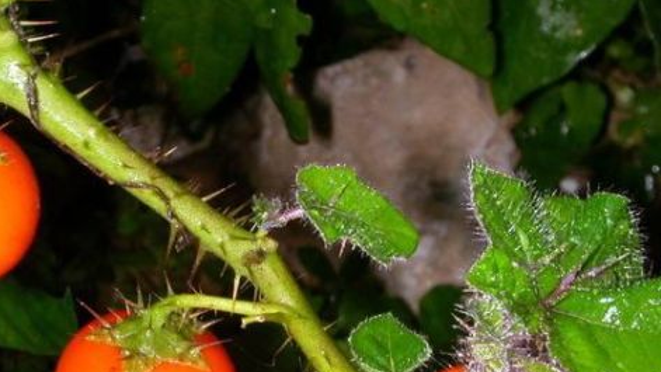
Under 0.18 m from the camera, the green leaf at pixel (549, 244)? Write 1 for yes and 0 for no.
0
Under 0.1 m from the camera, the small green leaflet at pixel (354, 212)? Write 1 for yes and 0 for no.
0
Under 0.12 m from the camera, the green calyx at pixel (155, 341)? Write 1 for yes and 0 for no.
0
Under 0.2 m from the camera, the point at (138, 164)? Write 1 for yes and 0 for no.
0
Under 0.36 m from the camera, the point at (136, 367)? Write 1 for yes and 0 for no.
1
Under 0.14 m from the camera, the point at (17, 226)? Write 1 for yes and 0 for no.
0
